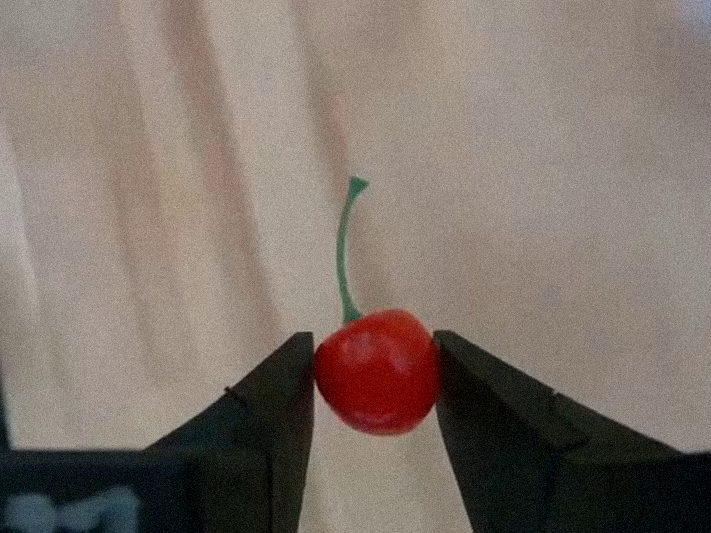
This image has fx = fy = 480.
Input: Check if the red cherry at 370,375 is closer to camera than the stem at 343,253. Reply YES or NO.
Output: YES.
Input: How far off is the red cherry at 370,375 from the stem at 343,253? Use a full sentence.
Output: Measured in 3D, the distance from the stem at 343,253 to the red cherry at 370,375 is 11.0 centimeters.
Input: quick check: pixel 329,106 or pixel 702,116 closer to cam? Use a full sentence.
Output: Of pixel 329,106 and pixel 702,116, nearest the camera position is pixel 702,116.
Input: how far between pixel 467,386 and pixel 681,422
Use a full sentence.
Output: The straight-line distance between pixel 467,386 and pixel 681,422 is 12.1 centimeters.
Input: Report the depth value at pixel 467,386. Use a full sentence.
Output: Along the camera's viewing axis, pixel 467,386 is 8.4 centimeters out.
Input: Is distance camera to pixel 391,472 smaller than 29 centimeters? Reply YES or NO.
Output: YES.
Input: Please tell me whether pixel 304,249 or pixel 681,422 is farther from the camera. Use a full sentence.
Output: Seen from the camera, of pixel 304,249 and pixel 681,422 the further one is pixel 304,249.
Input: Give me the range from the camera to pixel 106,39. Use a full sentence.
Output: The depth of pixel 106,39 is 23.4 centimeters.
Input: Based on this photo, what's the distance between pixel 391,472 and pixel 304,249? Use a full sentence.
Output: Measured in 3D, the distance from pixel 391,472 to pixel 304,249 is 9.7 centimeters.
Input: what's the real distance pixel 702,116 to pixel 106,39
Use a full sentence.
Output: As the crow flies, pixel 702,116 to pixel 106,39 is 25.7 centimeters.
